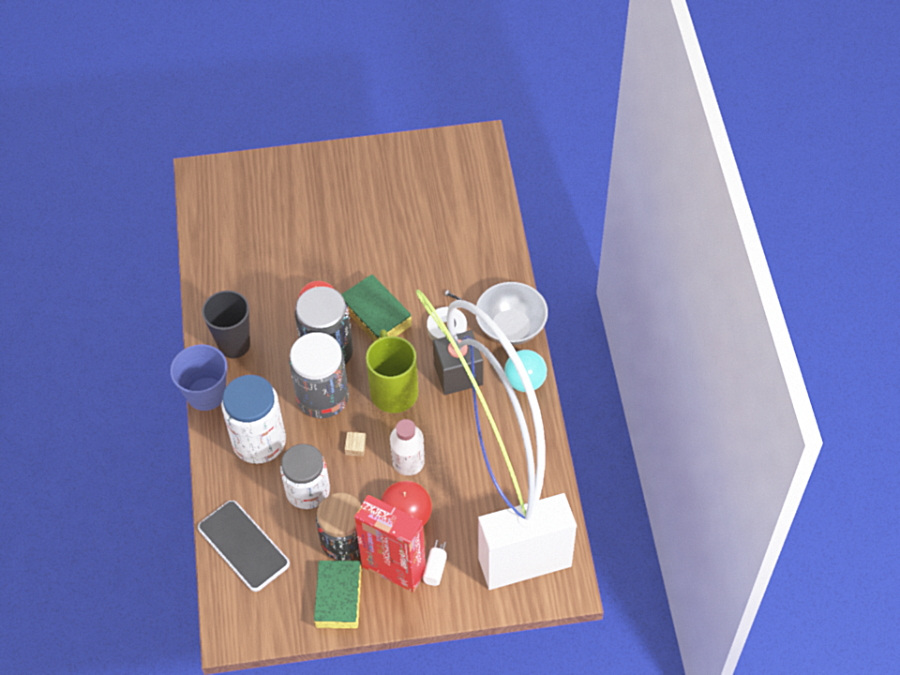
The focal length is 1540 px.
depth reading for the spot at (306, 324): 2.40 m
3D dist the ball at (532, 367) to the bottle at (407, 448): 0.25 m
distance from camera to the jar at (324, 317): 2.40 m
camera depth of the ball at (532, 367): 2.43 m
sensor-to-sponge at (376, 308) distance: 2.53 m
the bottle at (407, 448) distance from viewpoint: 2.34 m
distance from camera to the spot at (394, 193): 2.70 m
